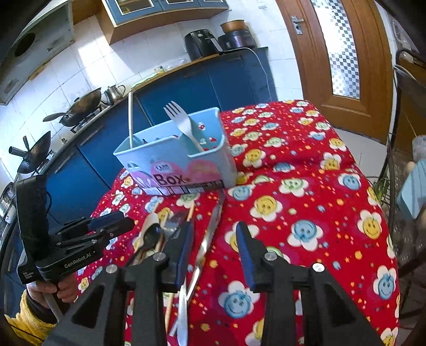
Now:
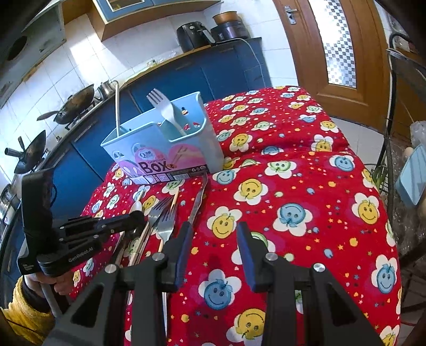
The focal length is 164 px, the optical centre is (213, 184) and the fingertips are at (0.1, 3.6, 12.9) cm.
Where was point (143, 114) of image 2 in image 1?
[158, 125]
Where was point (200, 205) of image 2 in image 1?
[219, 221]
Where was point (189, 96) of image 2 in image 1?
[207, 111]
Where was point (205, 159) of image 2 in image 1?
[221, 175]
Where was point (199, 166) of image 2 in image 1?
[214, 181]
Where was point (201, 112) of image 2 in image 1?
[219, 128]
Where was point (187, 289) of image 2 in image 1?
[207, 300]
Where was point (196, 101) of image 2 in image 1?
[215, 118]
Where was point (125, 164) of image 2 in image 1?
[138, 175]
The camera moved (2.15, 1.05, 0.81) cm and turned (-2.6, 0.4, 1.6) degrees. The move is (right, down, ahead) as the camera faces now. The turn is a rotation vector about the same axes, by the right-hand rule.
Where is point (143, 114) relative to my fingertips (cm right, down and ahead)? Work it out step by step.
Match in image 1: (158, 125)
Lens distortion: too large to triangulate
Depth ≈ 24.1 cm
Right of the camera ≈ -12.0 cm
Down from the camera ≈ -11.9 cm
Offset = (right, down, depth) - fingertips = (-12.0, -11.9, 24.1) - (0.1, 3.6, 12.9) = (-12.1, -15.5, 11.2) cm
Between the fingers? no
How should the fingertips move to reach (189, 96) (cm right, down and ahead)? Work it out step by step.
Match in image 1: (207, 111)
Lens distortion: too large to triangulate
Depth ≈ 20.6 cm
Right of the camera ≈ -3.5 cm
Down from the camera ≈ -12.6 cm
Offset = (right, down, depth) - fingertips = (-3.5, -12.6, 20.6) - (0.1, 3.6, 12.9) = (-3.6, -16.2, 7.7) cm
Between the fingers? no
